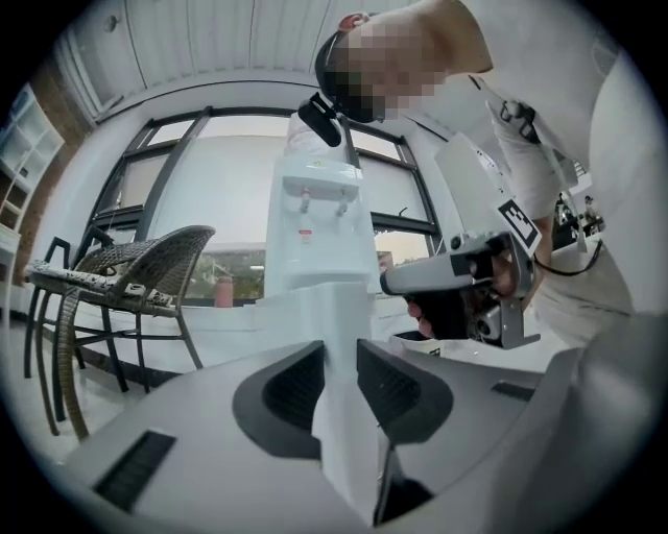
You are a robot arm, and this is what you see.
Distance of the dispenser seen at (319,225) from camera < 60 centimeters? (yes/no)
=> yes
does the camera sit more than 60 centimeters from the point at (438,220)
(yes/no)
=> yes
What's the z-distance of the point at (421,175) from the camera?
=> The depth is 162.0 centimeters.
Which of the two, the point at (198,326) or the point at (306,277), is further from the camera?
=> the point at (198,326)
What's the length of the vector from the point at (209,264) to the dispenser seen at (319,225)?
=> About 97.7 centimeters.
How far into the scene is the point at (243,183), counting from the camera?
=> About 106.1 centimeters from the camera.
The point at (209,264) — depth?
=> Close to 91.6 centimeters.
